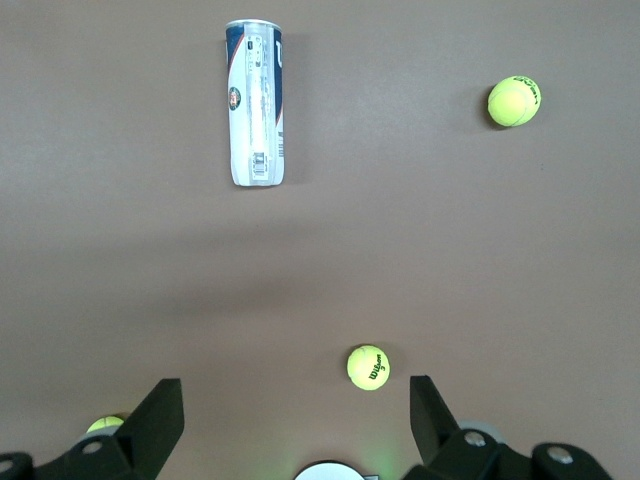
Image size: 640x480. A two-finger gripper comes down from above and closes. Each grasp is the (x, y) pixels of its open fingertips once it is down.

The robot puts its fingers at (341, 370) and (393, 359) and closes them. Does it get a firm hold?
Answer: Yes

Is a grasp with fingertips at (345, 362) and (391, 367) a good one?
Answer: Yes

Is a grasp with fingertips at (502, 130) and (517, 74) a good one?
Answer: Yes

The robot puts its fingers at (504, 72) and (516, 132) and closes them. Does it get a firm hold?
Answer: Yes

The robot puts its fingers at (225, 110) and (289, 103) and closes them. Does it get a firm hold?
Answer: Yes

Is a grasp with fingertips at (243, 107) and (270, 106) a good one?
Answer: No

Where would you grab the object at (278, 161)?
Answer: [[224, 107], [289, 108]]

